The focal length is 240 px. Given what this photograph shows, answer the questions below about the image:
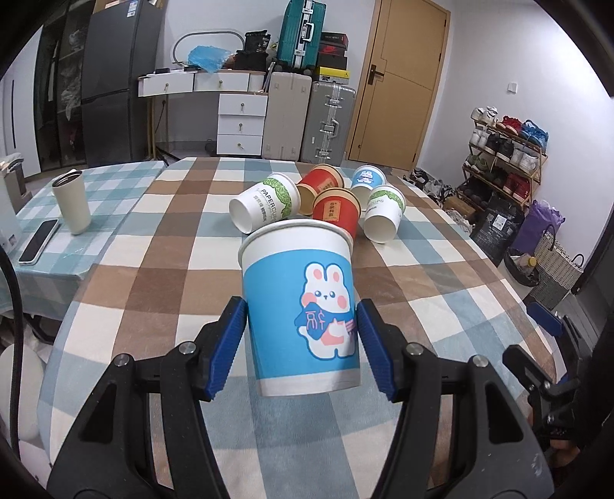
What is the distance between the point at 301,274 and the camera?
10.8 cm

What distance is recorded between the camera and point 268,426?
0.153 m

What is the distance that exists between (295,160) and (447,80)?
2404 millimetres

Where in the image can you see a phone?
(38, 241)

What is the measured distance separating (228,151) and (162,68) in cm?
129.2

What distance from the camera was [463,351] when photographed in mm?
232

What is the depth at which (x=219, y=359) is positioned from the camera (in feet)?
0.244

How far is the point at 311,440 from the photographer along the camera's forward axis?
14.7 cm

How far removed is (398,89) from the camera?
84.64 inches

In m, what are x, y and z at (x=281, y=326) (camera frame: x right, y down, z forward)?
(-0.008, 0.037, 0.098)

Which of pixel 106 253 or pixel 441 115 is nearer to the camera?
pixel 106 253

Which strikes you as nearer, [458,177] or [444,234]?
[444,234]

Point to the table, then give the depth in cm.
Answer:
(154, 269), 26.5 cm

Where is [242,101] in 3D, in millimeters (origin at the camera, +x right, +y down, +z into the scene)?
(-451, -1082, 1554)

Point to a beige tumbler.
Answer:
[72,202]

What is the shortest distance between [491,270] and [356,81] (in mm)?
2429

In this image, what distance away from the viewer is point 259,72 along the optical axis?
1477mm

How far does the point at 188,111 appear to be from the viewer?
191.3 centimetres

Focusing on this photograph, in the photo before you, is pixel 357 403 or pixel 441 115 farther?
pixel 441 115

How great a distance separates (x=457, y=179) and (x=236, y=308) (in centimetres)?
280.5
